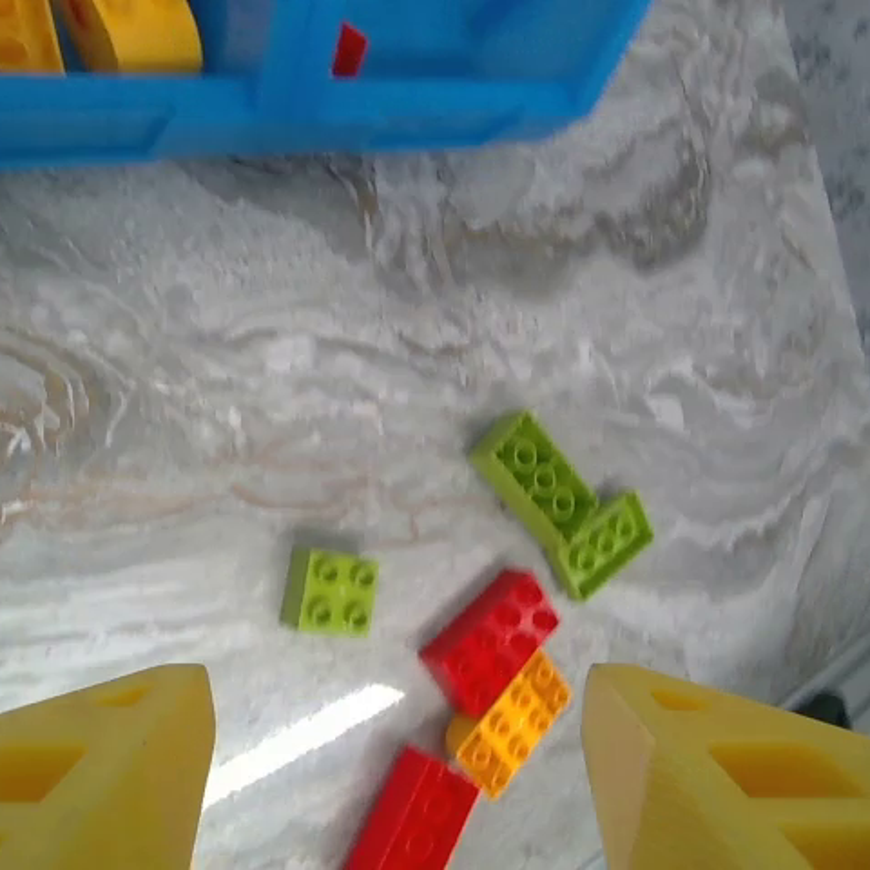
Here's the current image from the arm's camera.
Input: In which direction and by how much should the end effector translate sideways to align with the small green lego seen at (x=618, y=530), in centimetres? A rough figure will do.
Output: My estimate is 12 centimetres right.
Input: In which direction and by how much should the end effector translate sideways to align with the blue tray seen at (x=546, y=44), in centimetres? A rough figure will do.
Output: My estimate is 7 centimetres right.
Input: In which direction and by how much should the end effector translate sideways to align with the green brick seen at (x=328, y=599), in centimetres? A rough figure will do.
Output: My estimate is 3 centimetres left.
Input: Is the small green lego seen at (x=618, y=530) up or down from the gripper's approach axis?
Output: You'd move down.
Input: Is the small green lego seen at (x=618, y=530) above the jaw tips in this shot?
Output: Yes.
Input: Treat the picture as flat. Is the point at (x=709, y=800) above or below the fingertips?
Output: The point at (x=709, y=800) appears below the fingertips in the picture.
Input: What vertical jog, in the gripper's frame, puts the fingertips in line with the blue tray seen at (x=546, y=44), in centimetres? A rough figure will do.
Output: You'd move 9 centimetres up.
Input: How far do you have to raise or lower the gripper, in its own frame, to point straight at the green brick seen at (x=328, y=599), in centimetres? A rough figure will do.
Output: Move 11 centimetres down.
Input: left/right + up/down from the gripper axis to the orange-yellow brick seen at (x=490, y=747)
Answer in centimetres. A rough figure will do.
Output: Move 4 centimetres right and 19 centimetres down.
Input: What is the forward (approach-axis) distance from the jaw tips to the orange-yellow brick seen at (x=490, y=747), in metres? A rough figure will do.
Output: 0.15 metres forward.
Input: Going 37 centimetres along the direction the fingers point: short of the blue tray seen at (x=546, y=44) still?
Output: no
